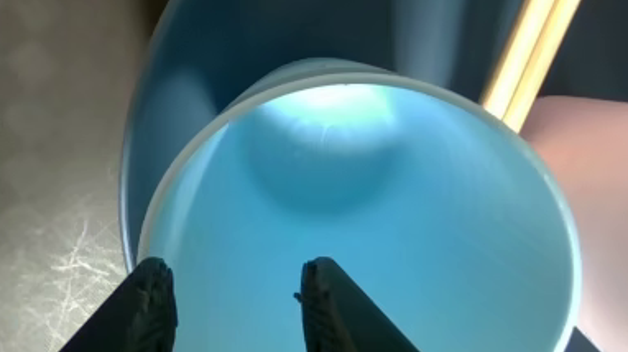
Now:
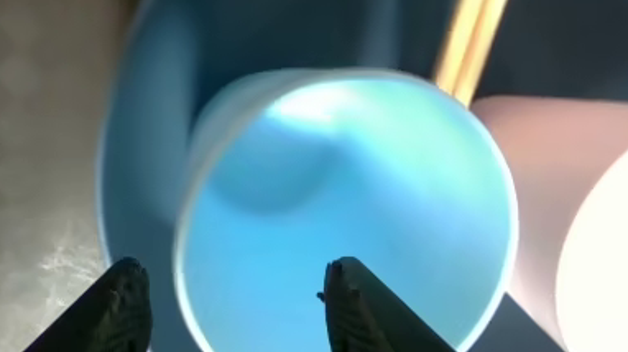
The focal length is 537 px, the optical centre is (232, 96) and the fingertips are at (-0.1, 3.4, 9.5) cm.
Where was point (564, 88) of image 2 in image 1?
out of view
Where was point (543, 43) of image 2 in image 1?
[613, 38]
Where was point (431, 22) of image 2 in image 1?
[489, 13]
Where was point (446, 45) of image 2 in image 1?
[512, 43]
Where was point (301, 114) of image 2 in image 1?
[340, 116]
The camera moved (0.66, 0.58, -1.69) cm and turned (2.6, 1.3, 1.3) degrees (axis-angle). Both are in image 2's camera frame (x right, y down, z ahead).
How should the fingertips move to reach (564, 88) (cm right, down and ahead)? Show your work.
Match in image 1: out of view, so can't triangulate
Depth by eye: about 19.9 cm
Right of the camera = (x - centre x) * depth / focal length = (564 - 232) * 19.9 / 537 = 12.3 cm
Down from the camera = (y - centre y) * depth / focal length = (88 - 96) * 19.9 / 537 = -0.3 cm
From the fingertips = (right, down, depth) - fingertips = (12.3, -0.3, 19.9) - (-0.1, 3.4, 9.5) = (12.4, -3.7, 10.4) cm
Between the fingers? no
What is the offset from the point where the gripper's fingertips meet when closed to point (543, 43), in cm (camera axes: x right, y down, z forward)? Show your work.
Match in image 1: (613, 38)
Lens distortion: small
With the camera's turn undone = (613, 38) rotated by (-2.6, -1.3, -1.3) degrees = (592, 55)
Parallax in x = 592 - 543 = 49 px
Pixels from centre = 592 - 232 = 360 px
Depth = (focal length * move right - pixels from centre * move ahead) / parallax = (537 * 0.66 - 360 * (-1.69)) / 49 = (354.42 - (-608.4)) / 49 = 962.82 / 49 = 19.6 cm
Right of the camera: about 11.5 cm
Down from the camera: about -1.9 cm
From the fingertips = (right, down, depth) - fingertips = (11.5, -1.9, 19.6) - (-0.1, 3.4, 9.5) = (11.6, -5.3, 10.1) cm
Between the fingers? no
